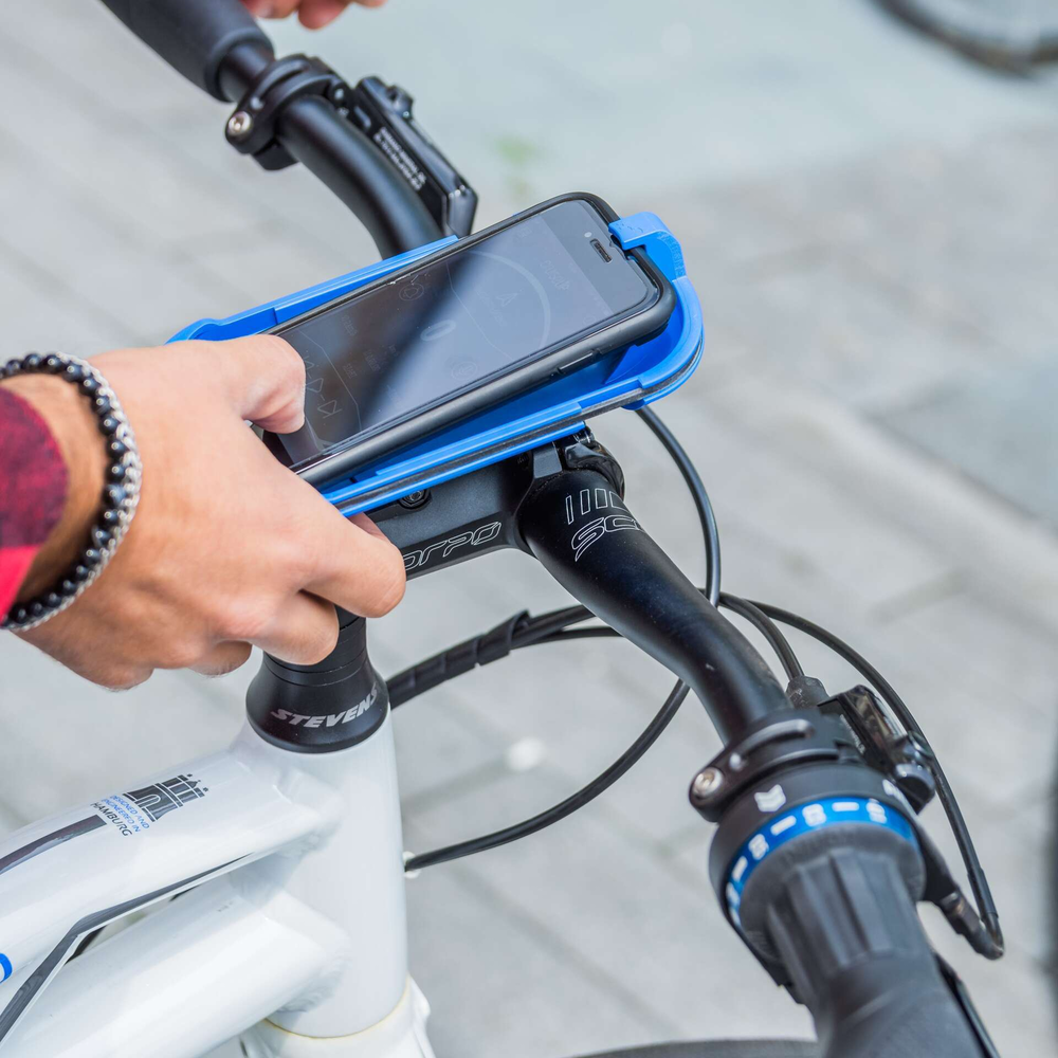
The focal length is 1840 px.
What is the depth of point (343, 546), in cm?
47.4
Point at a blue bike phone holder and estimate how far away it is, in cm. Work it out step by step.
Position in the image: (522, 412)
Endpoints: (170, 340), (699, 344)
Size in pixels = √((699 - 170)² + (344 - 340)²) = 529 px
Actual size ≈ 15.1 cm
Distance = focal length × actual size / size in pixels = 1840 × 15.1 / 529 = 52.5 cm
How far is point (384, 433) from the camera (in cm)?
51.7
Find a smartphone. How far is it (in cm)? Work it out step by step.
Position in the image: (464, 331)
Endpoints: (265, 436), (639, 252)
Size in pixels = √((639 - 265)² + (436 - 252)²) = 417 px
Actual size ≈ 12.3 cm
Distance = focal length × actual size / size in pixels = 1840 × 12.3 / 417 = 54.3 cm
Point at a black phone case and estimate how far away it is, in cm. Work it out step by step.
Position in the image: (491, 386)
Endpoints: (281, 459), (656, 269)
Size in pixels = √((656 - 281)² + (459 - 269)²) = 420 px
Actual size ≈ 11.9 cm
Distance = focal length × actual size / size in pixels = 1840 × 11.9 / 420 = 52.1 cm
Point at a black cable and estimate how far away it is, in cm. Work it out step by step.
Position in the image: (559, 633)
Endpoints: (419, 868), (701, 480)
Size in pixels = √((701 - 419)² + (868 - 480)²) = 480 px
Actual size ≈ 15.7 cm
Distance = focal length × actual size / size in pixels = 1840 × 15.7 / 480 = 60.2 cm
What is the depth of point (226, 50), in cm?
62.7
